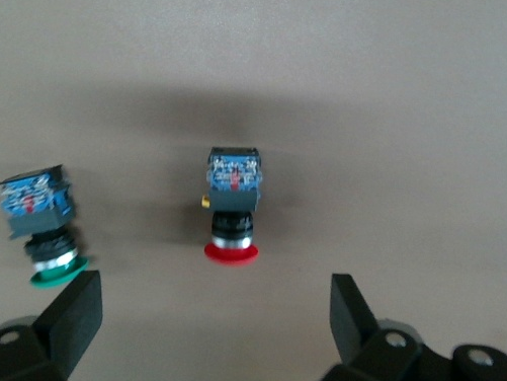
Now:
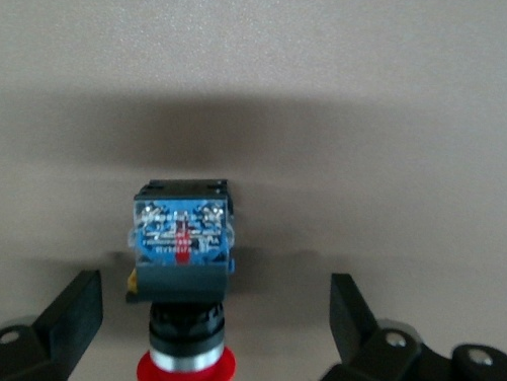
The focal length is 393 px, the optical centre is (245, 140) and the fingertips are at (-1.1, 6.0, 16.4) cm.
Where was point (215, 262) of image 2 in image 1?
[251, 190]
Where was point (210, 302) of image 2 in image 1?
[246, 211]
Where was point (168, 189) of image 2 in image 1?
[226, 151]
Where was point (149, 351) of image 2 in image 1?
[211, 239]
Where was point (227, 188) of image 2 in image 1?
[257, 152]
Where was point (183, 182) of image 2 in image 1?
[233, 148]
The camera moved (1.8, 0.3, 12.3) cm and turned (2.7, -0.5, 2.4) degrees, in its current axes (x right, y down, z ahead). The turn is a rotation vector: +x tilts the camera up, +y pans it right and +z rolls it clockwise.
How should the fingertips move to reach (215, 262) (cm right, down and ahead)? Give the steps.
Match in image 1: (251, 190)
Lens distortion: small
Corrected for the turn = (251, 190) rotated by (-2.7, 0.5, -2.4) degrees = (257, 209)
Parallax in y = 209 - 262 = -53 px
Pixels from centre = 209 - 140 = 69 px
Depth = (focal length * move down - pixels from centre * move ahead) / parallax = (393 * 0.3 - 69 * 12.3) / (-53) = (117.9 - 848.7) / (-53) = -730.8 / (-53) = 13.8 cm
Right of the camera = (x - centre x) * depth / focal length = (215 - 245) * 13.8 / 393 = -1.1 cm
Down from the camera = (y - centre y) * depth / focal length = (262 - 140) * 13.8 / 393 = 4.3 cm
Offset = (right, down, depth) - fingertips = (-1.1, 4.3, 13.8) - (-1.1, 6.0, 16.4) = (0.0, -1.7, -2.6) cm
Is that point where the fingertips would close? no
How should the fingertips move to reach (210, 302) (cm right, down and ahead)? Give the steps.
Match in image 1: (246, 211)
Lens distortion: small
Corrected for the turn = (246, 211) rotated by (-2.7, 0.5, -2.4) degrees = (253, 230)
Parallax in y = 230 - 302 = -72 px
Pixels from centre = 230 - 140 = 90 px
Depth = (focal length * move down - pixels from centre * move ahead) / parallax = (393 * 0.3 - 90 * 12.3) / (-72) = (117.9 - 1107) / (-72) = -989.1 / (-72) = 13.7 cm
Right of the camera = (x - centre x) * depth / focal length = (210 - 245) * 13.7 / 393 = -1.2 cm
Down from the camera = (y - centre y) * depth / focal length = (302 - 140) * 13.7 / 393 = 5.6 cm
Offset = (right, down, depth) - fingertips = (-1.2, 5.6, 13.7) - (-1.1, 6.0, 16.4) = (-0.1, -0.4, -2.7) cm
Is that point where the fingertips would close? maybe
